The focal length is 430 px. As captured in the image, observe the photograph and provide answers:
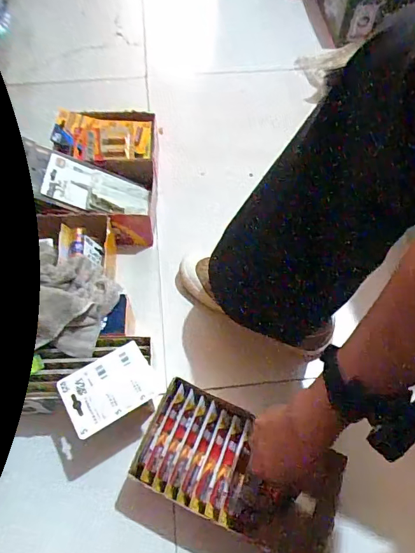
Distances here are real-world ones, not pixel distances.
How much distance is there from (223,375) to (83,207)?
37.1cm

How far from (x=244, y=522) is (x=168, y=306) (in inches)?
15.56

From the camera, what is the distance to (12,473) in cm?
59.9

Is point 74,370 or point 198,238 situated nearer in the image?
point 74,370

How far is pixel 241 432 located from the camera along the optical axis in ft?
1.910

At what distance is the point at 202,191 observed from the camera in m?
0.885

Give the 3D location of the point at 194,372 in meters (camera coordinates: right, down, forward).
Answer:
(-0.021, 0.153, 0.684)

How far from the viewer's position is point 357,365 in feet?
1.249

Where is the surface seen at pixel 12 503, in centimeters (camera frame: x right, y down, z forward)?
(-26.4, 30.8, 58.3)

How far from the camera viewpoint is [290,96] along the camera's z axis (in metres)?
1.032

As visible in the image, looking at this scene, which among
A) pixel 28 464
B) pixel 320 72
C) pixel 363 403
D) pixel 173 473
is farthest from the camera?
pixel 320 72

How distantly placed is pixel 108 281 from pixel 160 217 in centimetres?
22.5

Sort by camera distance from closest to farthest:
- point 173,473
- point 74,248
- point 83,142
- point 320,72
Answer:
1. point 173,473
2. point 74,248
3. point 83,142
4. point 320,72

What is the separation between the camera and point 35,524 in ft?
1.892

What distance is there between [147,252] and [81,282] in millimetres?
185

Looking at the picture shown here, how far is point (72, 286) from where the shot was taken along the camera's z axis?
2.107 feet

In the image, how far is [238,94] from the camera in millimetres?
1020

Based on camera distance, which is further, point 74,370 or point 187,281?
point 187,281

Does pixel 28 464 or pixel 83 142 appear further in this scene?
pixel 83 142

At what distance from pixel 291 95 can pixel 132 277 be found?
60.0 cm

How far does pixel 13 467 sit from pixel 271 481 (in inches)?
14.09

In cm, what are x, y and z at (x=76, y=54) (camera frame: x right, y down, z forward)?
(-33.9, -57.6, 111.4)

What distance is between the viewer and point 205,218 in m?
0.865
